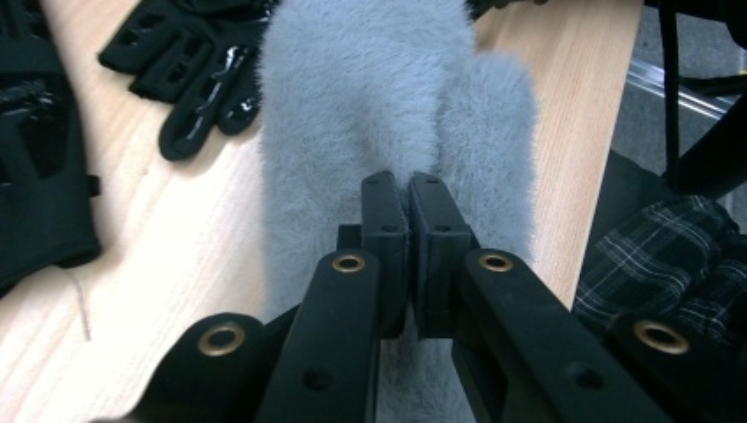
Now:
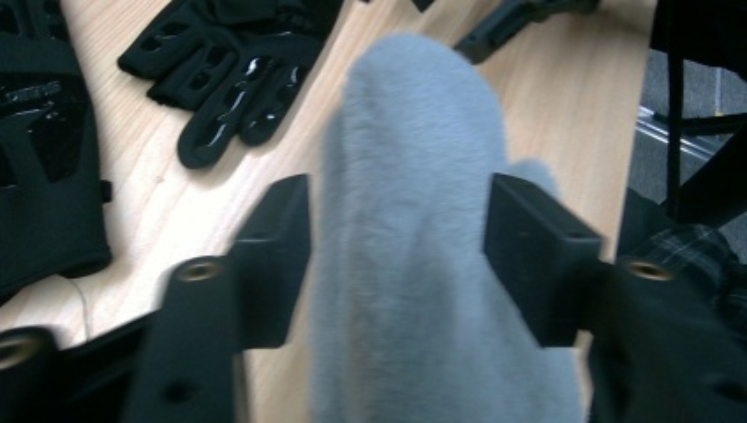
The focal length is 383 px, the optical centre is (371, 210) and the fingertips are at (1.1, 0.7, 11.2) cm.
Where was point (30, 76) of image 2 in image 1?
[15, 76]
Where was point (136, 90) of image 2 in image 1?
[119, 85]
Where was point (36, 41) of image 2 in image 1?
[18, 40]
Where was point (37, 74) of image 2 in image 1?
[22, 74]
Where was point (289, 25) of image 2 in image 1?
[265, 11]
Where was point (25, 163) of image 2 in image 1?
[17, 161]
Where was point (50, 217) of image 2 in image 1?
[42, 213]
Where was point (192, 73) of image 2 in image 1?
[170, 65]
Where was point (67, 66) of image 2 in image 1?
[49, 64]
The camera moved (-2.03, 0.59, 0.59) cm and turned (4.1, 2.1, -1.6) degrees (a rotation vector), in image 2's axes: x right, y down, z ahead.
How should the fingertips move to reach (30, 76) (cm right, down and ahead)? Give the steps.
Match in image 1: (15, 76)
Lens distortion: small
Without the rotation = (15, 76) rotated by (-4.1, -2.1, 1.6) degrees = (0, 92)
Disparity in x = 0 − 30 = -30 px
Pixels from centre = 0 − 371 = -371 px
Depth = (focal length × move right − pixels from centre × move ahead) / disparity = (383 × (-2.03) − (-371) × 0.59) / (-30) = (-777.49 − (-218.89)) / (-30) = -558.6 / (-30) = 18.6 cm
Right of the camera ≈ -16.7 cm
Down from the camera ≈ -6.6 cm
Offset = (right, down, depth) − fingertips = (-16.7, -6.6, 18.6) − (1.1, 0.7, 11.2) = (-17.8, -7.3, 7.4) cm
Is that point where the fingertips would close? no
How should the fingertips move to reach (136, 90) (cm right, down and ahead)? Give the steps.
Match in image 1: (119, 85)
Lens distortion: small
Without the rotation = (119, 85) rotated by (-4.1, -2.1, 1.6) degrees = (107, 105)
Disparity in x = 107 − 136 = -29 px
Pixels from centre = 107 − 371 = -264 px
Depth = (focal length × move right − pixels from centre × move ahead) / disparity = (383 × (-2.03) − (-264) × 0.59) / (-29) = (-777.49 − (-155.76)) / (-29) = -621.73 / (-29) = 21.4 cm
Right of the camera ≈ -13.3 cm
Down from the camera ≈ -6.8 cm
Offset = (right, down, depth) − fingertips = (-13.3, -6.8, 21.4) − (1.1, 0.7, 11.2) = (-14.4, -7.5, 10.2) cm
Is that point where the fingertips would close? no
